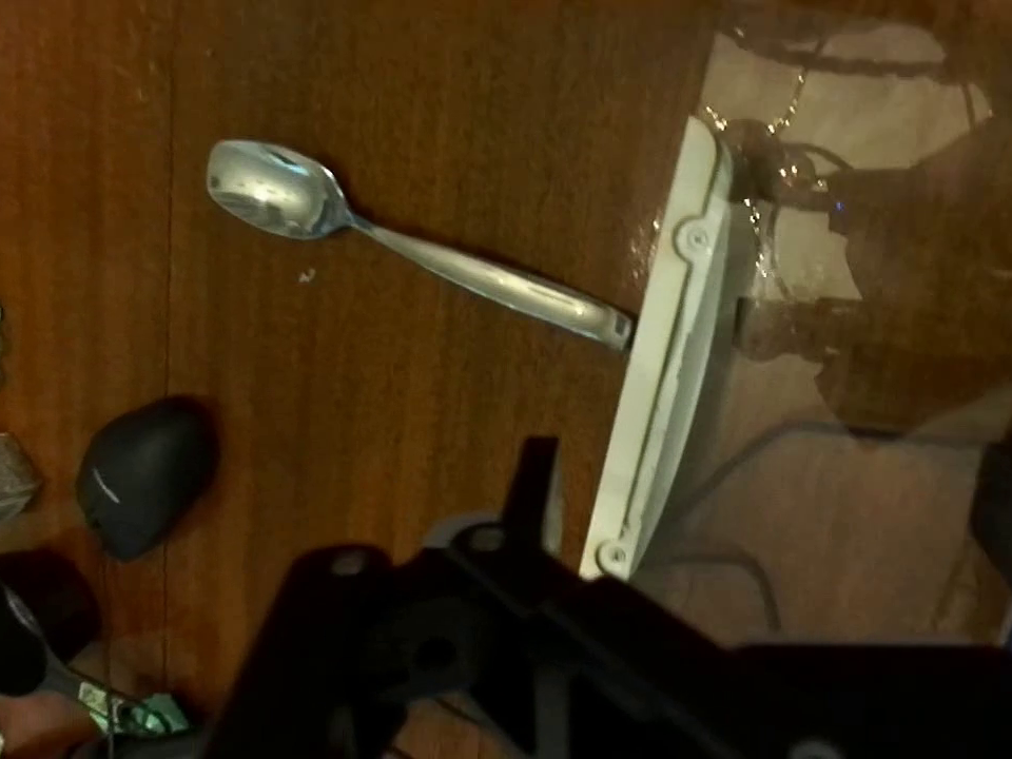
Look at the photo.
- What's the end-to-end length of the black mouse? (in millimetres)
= 84
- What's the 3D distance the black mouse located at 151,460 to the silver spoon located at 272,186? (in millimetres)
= 162
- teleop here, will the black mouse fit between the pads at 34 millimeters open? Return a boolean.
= False
